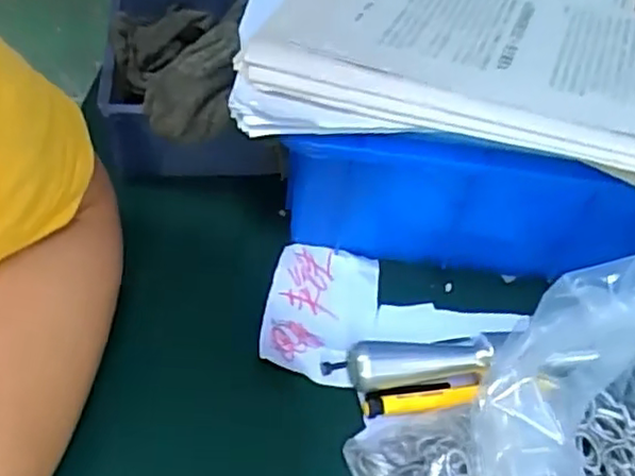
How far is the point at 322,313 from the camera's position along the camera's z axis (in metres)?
0.336

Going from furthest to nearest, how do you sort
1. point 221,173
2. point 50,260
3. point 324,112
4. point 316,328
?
point 221,173 → point 316,328 → point 324,112 → point 50,260

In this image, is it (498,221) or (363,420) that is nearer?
(363,420)

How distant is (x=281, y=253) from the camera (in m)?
0.353

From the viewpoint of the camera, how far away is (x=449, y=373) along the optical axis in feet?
1.013

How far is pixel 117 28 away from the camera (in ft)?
1.280

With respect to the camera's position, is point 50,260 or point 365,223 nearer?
point 50,260

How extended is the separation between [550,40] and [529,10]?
0.104 ft

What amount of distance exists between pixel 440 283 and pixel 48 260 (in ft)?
0.617

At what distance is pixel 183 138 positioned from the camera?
32.5 cm

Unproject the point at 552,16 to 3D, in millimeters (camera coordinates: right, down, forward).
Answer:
(111, -104, 326)

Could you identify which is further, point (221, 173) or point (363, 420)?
point (221, 173)

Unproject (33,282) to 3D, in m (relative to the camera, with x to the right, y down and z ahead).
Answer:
(-0.105, 0.016, 0.257)

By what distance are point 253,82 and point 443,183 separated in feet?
0.310

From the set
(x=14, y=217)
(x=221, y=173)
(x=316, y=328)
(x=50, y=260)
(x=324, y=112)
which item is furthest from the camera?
(x=221, y=173)

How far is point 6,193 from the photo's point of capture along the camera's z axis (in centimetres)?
22.0

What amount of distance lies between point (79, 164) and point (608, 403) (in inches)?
9.15

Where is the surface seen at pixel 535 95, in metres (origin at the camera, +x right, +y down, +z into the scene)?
(0.088, -0.058, 0.280)

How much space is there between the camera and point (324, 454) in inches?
11.36

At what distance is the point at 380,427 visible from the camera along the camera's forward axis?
0.980 ft

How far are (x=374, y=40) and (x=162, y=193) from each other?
0.480 ft

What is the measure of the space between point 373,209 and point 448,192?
0.121ft

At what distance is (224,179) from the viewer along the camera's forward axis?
0.391 m
